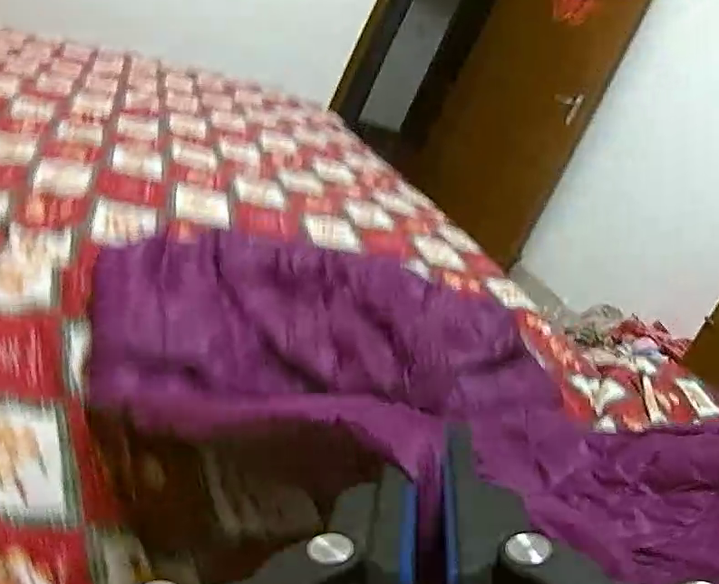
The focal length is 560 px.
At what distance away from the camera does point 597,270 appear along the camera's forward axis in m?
2.36

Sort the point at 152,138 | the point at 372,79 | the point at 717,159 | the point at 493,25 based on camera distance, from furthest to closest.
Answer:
1. the point at 372,79
2. the point at 493,25
3. the point at 717,159
4. the point at 152,138

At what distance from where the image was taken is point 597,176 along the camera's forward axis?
238.6cm

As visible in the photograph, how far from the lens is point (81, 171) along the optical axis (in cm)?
63.7

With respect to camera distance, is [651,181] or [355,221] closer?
[355,221]

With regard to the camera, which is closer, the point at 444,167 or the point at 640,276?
the point at 640,276

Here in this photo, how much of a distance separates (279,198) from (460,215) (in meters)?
2.34

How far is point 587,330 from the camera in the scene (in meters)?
2.15

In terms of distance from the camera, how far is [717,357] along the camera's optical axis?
4.304 ft

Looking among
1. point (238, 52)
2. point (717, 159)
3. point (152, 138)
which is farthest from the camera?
point (238, 52)

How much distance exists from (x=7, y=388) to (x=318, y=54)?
2460 millimetres

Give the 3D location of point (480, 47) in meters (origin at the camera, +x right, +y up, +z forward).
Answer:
(0.676, 1.432, 2.971)

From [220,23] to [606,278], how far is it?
2.05 metres

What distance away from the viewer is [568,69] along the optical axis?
2.43m

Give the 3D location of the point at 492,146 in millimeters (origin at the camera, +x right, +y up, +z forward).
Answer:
(704, 789, 2864)

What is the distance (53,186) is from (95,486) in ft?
1.37

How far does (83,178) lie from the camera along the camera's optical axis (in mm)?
622

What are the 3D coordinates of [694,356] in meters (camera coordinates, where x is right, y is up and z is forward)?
(0.948, -0.184, 1.372)

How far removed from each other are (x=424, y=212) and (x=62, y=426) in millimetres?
831

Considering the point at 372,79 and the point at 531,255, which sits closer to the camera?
the point at 531,255

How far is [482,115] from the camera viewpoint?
293.7 centimetres

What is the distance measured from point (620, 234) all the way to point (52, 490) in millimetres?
2419

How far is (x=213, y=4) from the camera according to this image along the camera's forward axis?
6.910 feet
